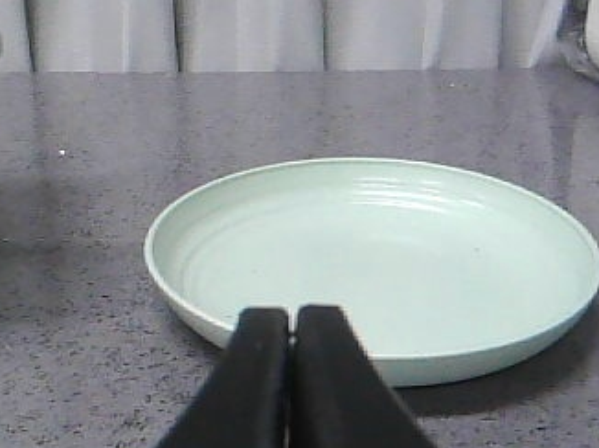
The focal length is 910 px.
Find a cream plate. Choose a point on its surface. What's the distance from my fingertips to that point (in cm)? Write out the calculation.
Where the fingertips would meet: at (294, 376), depth ≈ 12.0 cm
Cream plate: at (454, 270), depth ≈ 42.7 cm
Ahead = object depth - fingertip depth = 42.7 - 12.0 = 30.7 cm
Right of the fingertips ≈ 7.5 cm
Down from the fingertips ≈ 2.7 cm
Straight-line distance = sqrt(ahead^2 + right^2 + down^2) = sqrt(30.7^2 + 7.5^2 + 2.7^2) = 31.7 cm
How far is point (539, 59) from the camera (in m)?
0.81
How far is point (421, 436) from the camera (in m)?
0.09
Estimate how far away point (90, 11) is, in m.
0.79
